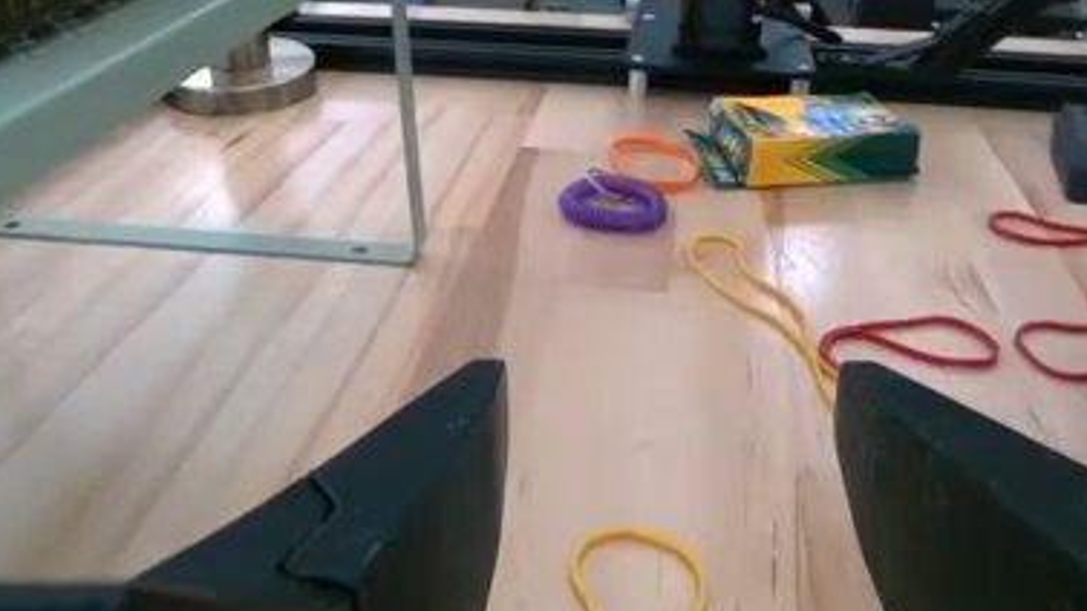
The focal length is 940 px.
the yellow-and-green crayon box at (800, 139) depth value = 49.1 cm
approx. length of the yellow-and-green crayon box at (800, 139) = 10.7 cm
